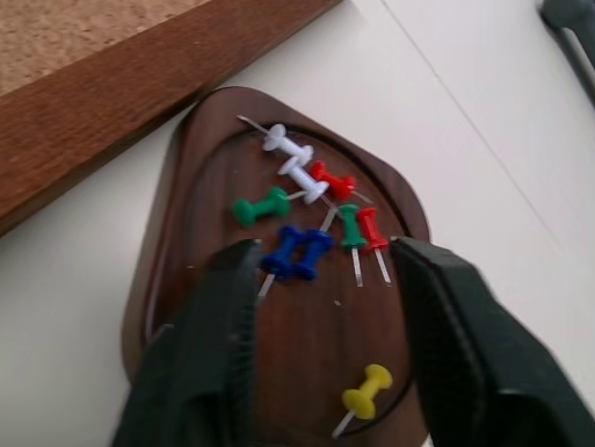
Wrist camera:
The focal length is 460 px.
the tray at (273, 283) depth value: 13 centimetres
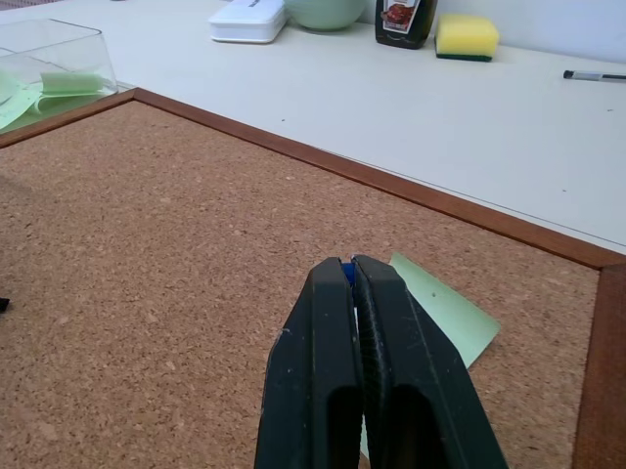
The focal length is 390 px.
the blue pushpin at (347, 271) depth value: 9 centimetres
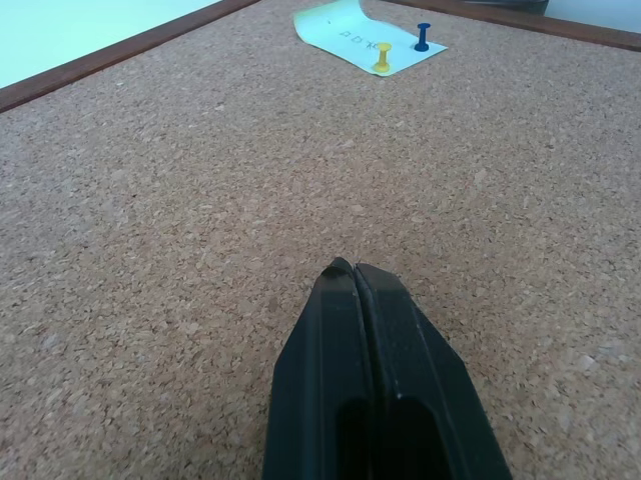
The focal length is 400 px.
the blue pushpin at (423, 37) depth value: 20 centimetres
